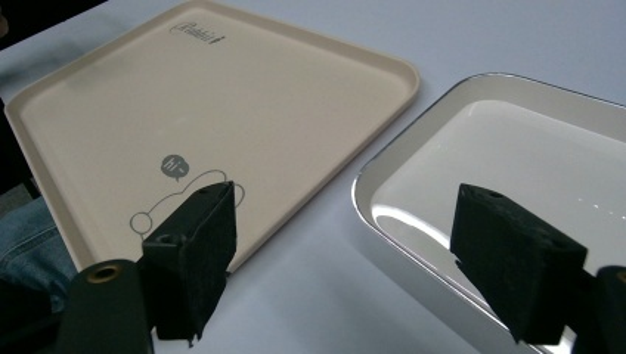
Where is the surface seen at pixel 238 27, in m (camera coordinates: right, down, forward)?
(-0.088, -0.178, 0.379)

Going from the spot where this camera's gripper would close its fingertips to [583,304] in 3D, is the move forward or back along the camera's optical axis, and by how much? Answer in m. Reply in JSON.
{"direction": "back", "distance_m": 0.050}

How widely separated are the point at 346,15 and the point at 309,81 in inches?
4.78

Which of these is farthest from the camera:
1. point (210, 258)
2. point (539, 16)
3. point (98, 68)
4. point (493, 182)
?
point (98, 68)

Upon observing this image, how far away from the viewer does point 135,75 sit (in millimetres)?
360

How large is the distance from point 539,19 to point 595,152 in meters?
0.151

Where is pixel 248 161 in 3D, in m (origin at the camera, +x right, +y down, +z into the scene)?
(-0.047, -0.011, 0.237)

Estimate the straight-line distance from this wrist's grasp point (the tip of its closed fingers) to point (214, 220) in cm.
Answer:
4.7

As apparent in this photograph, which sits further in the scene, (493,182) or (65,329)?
(493,182)

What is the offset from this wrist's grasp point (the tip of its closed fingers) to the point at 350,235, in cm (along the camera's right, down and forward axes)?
(1.3, 2.7, 7.4)

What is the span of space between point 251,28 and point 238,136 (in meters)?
0.180

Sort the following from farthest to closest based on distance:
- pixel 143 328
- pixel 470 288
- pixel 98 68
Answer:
pixel 98 68 > pixel 470 288 > pixel 143 328

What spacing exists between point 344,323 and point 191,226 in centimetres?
11.5

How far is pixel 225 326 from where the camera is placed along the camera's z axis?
0.169m

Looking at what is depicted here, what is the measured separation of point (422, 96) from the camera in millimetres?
245

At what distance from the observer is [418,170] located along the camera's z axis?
0.670 feet

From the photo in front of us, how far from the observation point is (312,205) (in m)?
0.205

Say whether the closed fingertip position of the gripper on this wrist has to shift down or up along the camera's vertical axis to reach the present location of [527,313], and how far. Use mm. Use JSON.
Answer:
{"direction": "down", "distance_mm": 22}

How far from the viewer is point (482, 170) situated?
0.637 feet

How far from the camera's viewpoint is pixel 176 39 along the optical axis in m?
0.397

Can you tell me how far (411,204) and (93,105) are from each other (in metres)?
0.340

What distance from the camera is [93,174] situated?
0.267m

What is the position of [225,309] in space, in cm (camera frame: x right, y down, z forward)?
(-4.8, 7.2, 17.5)

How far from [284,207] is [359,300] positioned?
73 millimetres

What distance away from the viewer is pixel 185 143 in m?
0.266

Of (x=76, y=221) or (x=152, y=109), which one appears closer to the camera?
(x=76, y=221)

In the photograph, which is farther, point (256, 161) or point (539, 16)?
point (539, 16)
